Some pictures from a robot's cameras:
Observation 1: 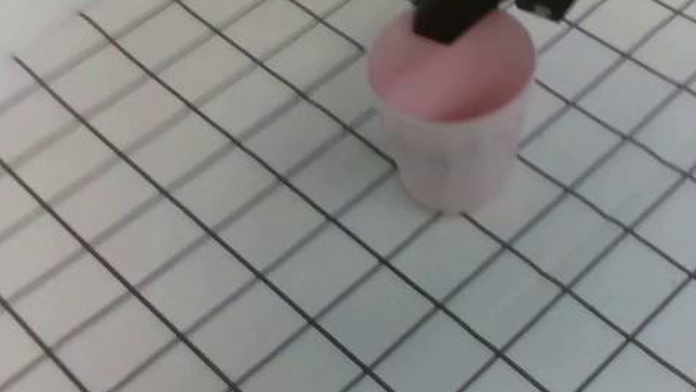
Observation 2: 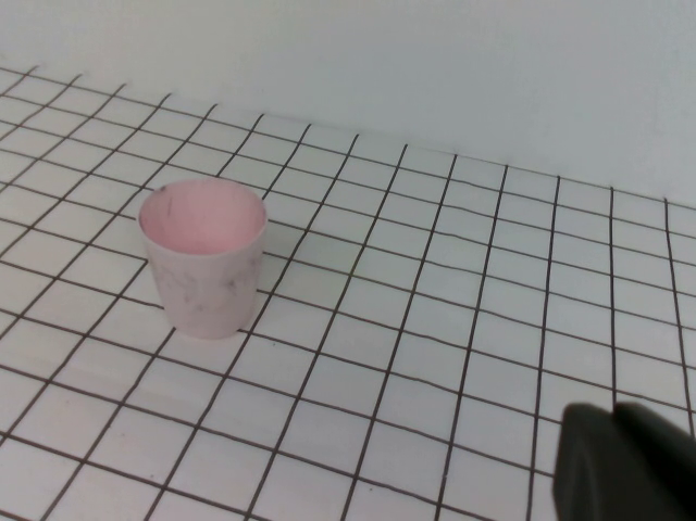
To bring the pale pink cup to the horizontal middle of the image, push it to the right.
